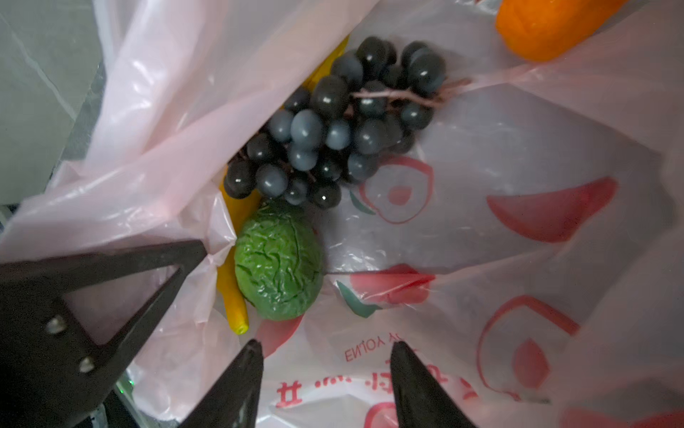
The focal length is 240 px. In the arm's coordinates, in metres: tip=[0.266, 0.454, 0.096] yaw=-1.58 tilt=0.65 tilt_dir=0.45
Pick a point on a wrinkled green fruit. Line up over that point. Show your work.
Wrinkled green fruit: at (276, 266)
Where the gripper would land: (361, 302)
Error right in the image ≈ -0.042 m
Error up in the image ≈ 0.027 m
Image right, in the arm's axes = (cos(yaw), sin(yaw)) = (cos(-1.58), sin(-1.58)) = (-0.009, -1.000)
Image up, in the arm's axes = (-sin(yaw), cos(yaw)) = (1.000, -0.009)
Move = error right × image right + error up × image up = -0.042 × (-0.009, -1.000) + 0.027 × (1.000, -0.009) = (0.027, 0.042) m
New position = tip + move = (0.266, 0.454) + (0.027, 0.042) = (0.293, 0.496) m
Distance to move = √(0.027² + 0.042²) = 0.050 m
Lined up already (within 0.02 m)? 0.050 ≥ 0.02, so no
